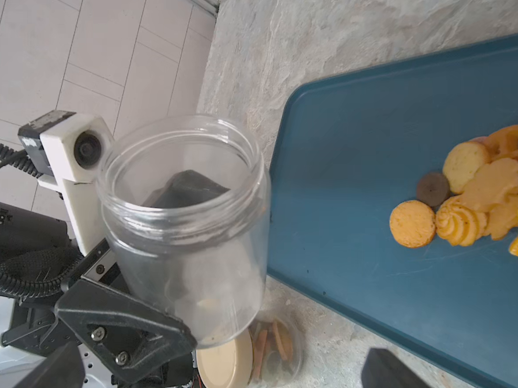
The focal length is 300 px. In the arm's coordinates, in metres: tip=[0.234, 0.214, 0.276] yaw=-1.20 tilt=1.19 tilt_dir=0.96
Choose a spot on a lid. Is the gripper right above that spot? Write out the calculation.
Lid: pixel (224, 363)
Going straight down, the gripper lands at: (492, 347)
Offset right in the image ≈ -0.213 m
Offset up in the image ≈ -0.021 m
Image right, in the arm's axes = (cos(yaw), sin(yaw)) = (cos(-1.20), sin(-1.20)) = (0.362, -0.932)
Image up, in the arm's axes = (-sin(yaw), cos(yaw)) = (0.932, 0.362)
Move = offset right × image right + offset up × image up = -0.213 × (0.362, -0.932) + (-0.021) × (0.932, 0.362) = (-0.097, 0.191) m
Goal = tip + move = (0.234, 0.214) + (-0.097, 0.191) = (0.137, 0.405) m
Distance to move = √((-0.097)² + 0.191²) = 0.214 m
Lined up (within 0.02 m)? 0.214 ≥ 0.02, so no
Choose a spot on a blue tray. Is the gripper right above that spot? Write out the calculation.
Blue tray: pixel (371, 128)
Going straight down, the gripper lands at: (492, 347)
Offset right in the image ≈ -0.049 m
Offset up in the image ≈ 0.216 m
Image right, in the arm's axes = (cos(yaw), sin(yaw)) = (cos(-1.20), sin(-1.20)) = (0.362, -0.932)
Image up, in the arm's axes = (-sin(yaw), cos(yaw)) = (0.932, 0.362)
Move = offset right × image right + offset up × image up = -0.049 × (0.362, -0.932) + 0.216 × (0.932, 0.362) = (0.184, 0.124) m
Goal = tip + move = (0.234, 0.214) + (0.184, 0.124) = (0.418, 0.338) m
Distance to move = √(0.184² + 0.124²) = 0.222 m
Lined up (within 0.02 m)? 0.222 ≥ 0.02, so no
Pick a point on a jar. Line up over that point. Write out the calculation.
Jar: pixel (256, 361)
Going straight down, the gripper lands at: (492, 347)
Offset right in the image ≈ -0.194 m
Offset up in the image ≈ -0.019 m
Image right, in the arm's axes = (cos(yaw), sin(yaw)) = (cos(-1.20), sin(-1.20)) = (0.362, -0.932)
Image up, in the arm's axes = (-sin(yaw), cos(yaw)) = (0.932, 0.362)
Move = offset right × image right + offset up × image up = -0.194 × (0.362, -0.932) + (-0.019) × (0.932, 0.362) = (-0.088, 0.174) m
Goal = tip + move = (0.234, 0.214) + (-0.088, 0.174) = (0.146, 0.388) m
Distance to move = √((-0.088)² + 0.174²) = 0.195 m
Lined up before moving (within 0.02 m)? 0.195 ≥ 0.02, so no
